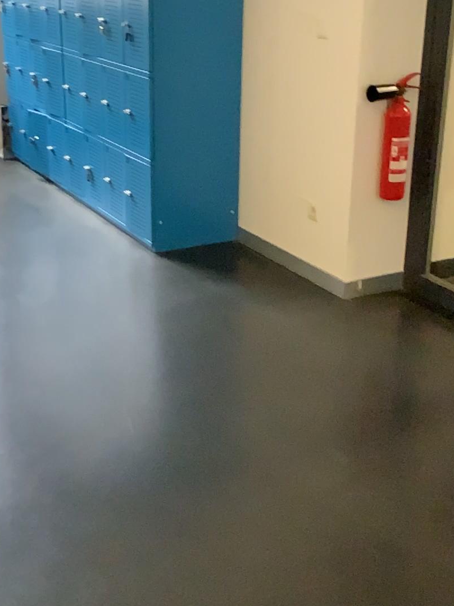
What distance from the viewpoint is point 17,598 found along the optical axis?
2.13m

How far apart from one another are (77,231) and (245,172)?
3.18ft

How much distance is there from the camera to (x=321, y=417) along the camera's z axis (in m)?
2.96

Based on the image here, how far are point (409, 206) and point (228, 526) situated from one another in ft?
6.67

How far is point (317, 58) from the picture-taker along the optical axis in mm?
3773

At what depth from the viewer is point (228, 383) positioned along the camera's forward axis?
10.4 feet

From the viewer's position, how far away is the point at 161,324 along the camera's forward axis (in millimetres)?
3613

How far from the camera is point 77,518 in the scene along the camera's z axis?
2.43m

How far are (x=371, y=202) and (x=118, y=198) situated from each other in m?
1.41

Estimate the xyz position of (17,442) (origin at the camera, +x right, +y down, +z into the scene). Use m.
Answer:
(-0.64, 0.43, 2.77)

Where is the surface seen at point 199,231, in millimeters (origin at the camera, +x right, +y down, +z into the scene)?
(-142, -366, 4586)

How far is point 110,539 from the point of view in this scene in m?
2.35

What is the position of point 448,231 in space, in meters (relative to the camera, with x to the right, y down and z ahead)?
(1.03, -0.33, 4.21)

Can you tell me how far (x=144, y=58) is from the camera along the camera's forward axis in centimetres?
413

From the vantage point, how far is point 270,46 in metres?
4.08
